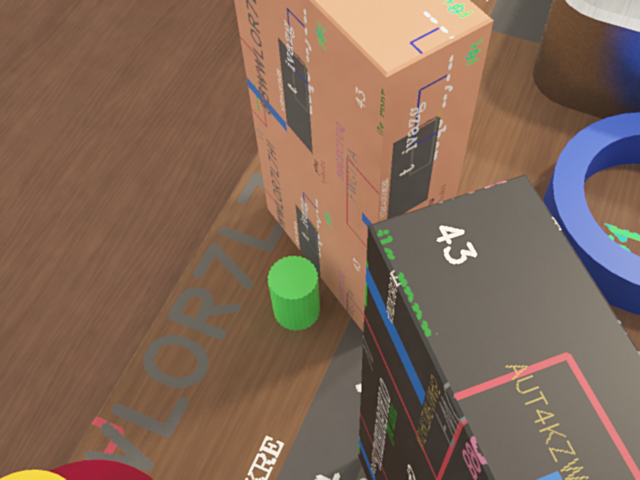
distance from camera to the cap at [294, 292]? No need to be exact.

It's 13 inches away.

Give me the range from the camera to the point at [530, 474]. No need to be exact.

Roughly 5 inches from the viewpoint.

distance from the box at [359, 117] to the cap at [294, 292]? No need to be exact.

Close to 5 inches.

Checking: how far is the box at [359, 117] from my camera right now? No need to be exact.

9 inches, roughly.

